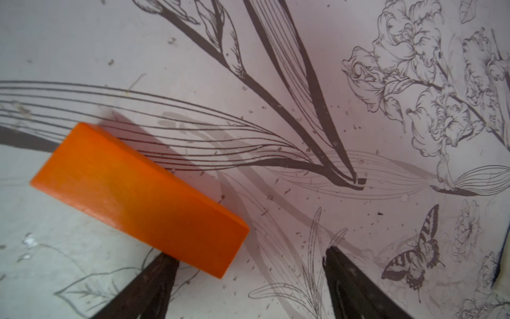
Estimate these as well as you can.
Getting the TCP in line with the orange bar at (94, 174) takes 65mm left and 49mm up.
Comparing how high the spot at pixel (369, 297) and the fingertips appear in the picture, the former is lower.
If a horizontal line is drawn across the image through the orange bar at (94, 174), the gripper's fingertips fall below it.
